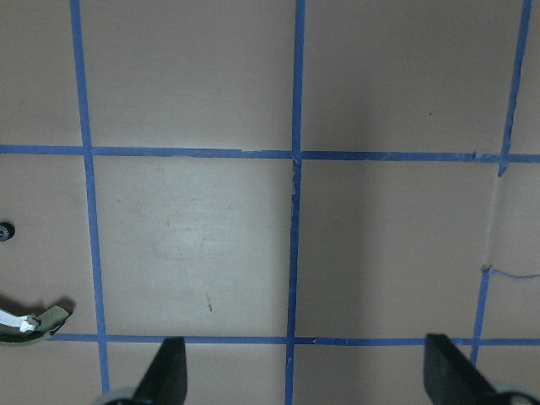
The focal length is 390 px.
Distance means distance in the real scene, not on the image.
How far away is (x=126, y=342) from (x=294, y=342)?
21.6cm

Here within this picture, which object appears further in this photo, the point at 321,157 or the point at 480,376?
the point at 321,157

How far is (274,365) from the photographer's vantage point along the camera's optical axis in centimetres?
51.3

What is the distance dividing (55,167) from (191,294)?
22.0 cm

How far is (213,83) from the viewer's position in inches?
17.12

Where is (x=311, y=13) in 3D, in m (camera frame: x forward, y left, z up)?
(0.420, -0.042, 0.204)

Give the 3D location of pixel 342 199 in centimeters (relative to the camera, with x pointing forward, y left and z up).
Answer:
(46.5, -8.3, 0.5)

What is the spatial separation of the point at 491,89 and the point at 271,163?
0.26 m

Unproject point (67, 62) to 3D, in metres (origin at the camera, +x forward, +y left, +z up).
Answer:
(0.429, 0.225, 0.155)

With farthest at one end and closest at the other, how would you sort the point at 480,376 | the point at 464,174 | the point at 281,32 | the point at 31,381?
1. the point at 31,381
2. the point at 464,174
3. the point at 281,32
4. the point at 480,376

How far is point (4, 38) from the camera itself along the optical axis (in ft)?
1.39

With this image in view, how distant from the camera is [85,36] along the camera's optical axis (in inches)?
16.65

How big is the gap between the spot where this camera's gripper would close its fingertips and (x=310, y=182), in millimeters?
313

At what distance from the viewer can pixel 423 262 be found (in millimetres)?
484

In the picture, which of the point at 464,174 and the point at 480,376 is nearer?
the point at 480,376

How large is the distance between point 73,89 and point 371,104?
33.3 centimetres

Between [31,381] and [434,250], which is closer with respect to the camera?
[434,250]

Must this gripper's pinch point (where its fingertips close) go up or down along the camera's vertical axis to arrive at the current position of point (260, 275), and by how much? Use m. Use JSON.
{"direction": "down", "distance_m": 0.031}

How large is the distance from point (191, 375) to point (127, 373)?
0.276 ft

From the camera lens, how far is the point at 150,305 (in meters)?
0.49

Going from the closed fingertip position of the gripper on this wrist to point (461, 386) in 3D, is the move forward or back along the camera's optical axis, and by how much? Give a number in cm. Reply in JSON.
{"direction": "back", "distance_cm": 4.4}

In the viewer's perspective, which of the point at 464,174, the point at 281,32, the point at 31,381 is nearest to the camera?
the point at 281,32

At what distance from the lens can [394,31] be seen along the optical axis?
0.42 metres

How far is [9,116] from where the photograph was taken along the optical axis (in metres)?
0.44

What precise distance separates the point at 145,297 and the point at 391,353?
32.5cm

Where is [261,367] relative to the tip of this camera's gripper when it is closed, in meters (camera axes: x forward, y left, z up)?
(0.353, 0.026, -0.157)

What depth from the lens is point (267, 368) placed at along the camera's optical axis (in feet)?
1.69
